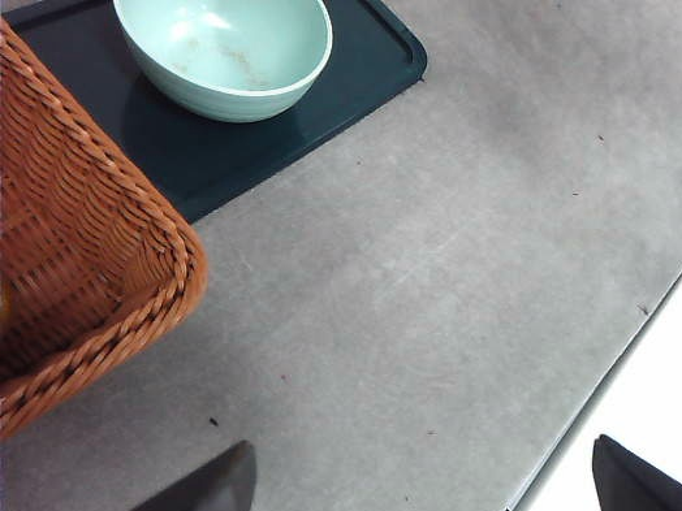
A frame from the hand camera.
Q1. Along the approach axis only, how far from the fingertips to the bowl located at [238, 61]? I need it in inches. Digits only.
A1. 12.8

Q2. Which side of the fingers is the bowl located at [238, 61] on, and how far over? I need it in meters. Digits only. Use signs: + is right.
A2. -0.126

